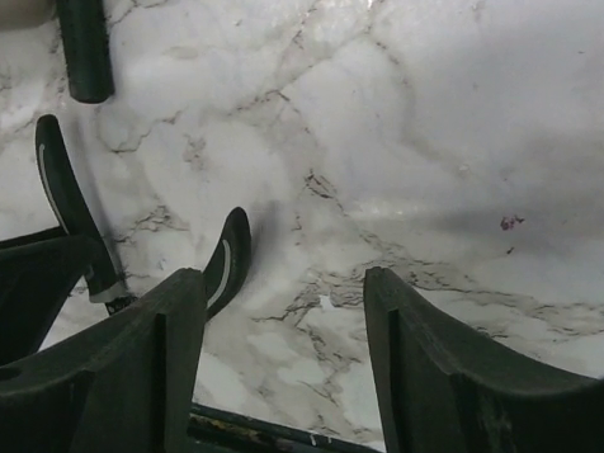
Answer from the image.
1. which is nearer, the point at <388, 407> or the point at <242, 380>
point at <388, 407>
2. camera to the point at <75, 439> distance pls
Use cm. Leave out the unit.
6.6
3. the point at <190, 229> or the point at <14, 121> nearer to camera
point at <190, 229>
